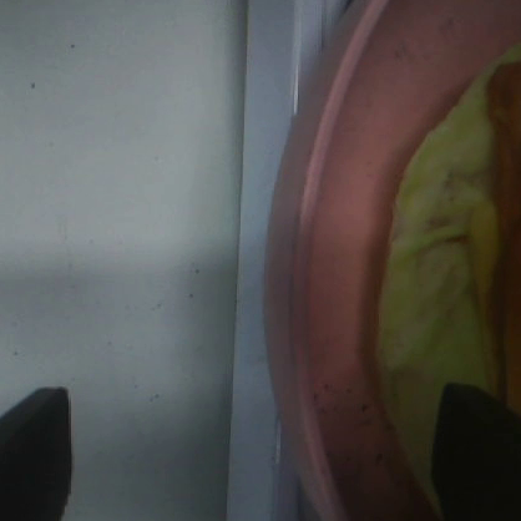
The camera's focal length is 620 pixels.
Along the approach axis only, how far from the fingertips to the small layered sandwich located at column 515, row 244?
0.044 m.
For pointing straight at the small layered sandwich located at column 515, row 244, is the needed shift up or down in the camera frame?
Up.
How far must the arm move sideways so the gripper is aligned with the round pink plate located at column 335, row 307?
0.021 m to the right.
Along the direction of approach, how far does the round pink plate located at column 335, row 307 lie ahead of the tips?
0.036 m.
